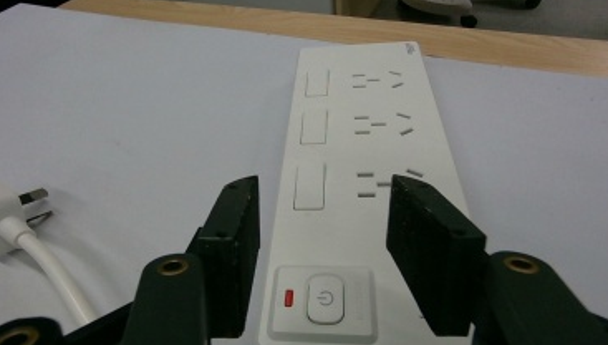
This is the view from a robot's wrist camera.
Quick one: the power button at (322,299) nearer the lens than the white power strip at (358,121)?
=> yes
